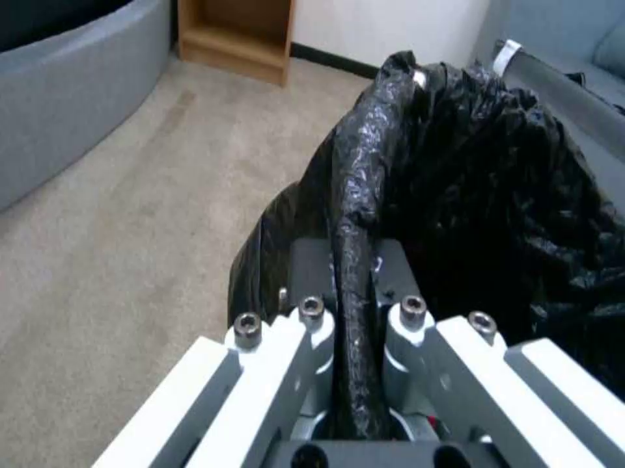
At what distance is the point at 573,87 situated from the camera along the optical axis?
86.3 cm

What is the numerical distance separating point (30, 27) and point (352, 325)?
77.6 cm

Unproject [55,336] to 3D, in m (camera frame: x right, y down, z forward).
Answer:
(-0.375, 0.113, 0.457)

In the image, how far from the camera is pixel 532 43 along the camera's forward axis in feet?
4.226

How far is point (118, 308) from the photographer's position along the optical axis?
507mm

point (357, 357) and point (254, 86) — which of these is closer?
point (357, 357)

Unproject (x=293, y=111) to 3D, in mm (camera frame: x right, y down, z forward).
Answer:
(-66, -321, 1118)

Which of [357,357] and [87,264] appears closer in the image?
[357,357]

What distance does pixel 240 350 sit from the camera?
0.276 feet

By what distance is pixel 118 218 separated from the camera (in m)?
0.624

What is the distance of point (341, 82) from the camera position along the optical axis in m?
1.403

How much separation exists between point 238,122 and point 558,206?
0.899 metres

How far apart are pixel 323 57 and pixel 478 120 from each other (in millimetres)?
1418

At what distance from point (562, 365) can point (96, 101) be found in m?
0.890

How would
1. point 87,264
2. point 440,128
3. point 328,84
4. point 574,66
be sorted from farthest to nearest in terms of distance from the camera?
point 328,84 > point 574,66 > point 87,264 > point 440,128

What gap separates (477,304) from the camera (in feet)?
0.805

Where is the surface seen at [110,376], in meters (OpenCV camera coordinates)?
(-0.284, 0.151, 0.441)

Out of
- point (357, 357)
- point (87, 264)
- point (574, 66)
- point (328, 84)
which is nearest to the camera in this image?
point (357, 357)

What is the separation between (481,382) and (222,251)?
61.2 centimetres

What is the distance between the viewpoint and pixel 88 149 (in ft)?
2.379

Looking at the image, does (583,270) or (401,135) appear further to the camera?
(583,270)

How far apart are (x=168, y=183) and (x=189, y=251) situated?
0.599 ft

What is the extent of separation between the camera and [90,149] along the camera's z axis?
0.728m
